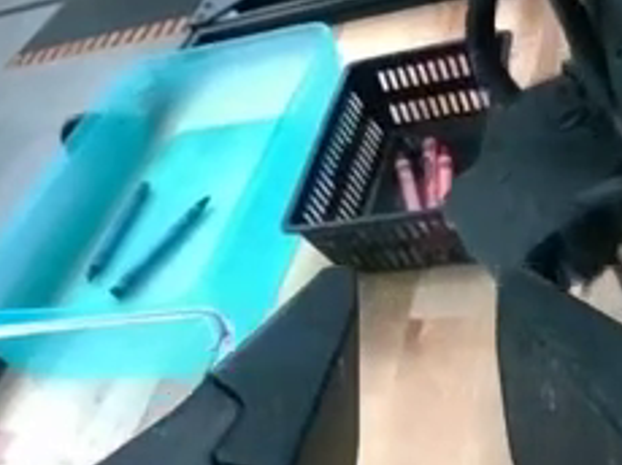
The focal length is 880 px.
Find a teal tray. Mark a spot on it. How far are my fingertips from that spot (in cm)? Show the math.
Where the fingertips would meet: at (432, 307), depth ≈ 11.0 cm
Teal tray: at (201, 128), depth ≈ 69.2 cm
Ahead = object depth - fingertip depth = 69.2 - 11.0 = 58.2 cm
Right of the fingertips ≈ -12.8 cm
Down from the fingertips ≈ -3.9 cm
Total distance = √(ahead² + right² + down²) = √(58.2² + (-12.8)² + (-3.9)²) = 59.7 cm
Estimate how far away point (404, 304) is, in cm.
46.6
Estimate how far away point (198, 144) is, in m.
0.673
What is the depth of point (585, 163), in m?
0.281
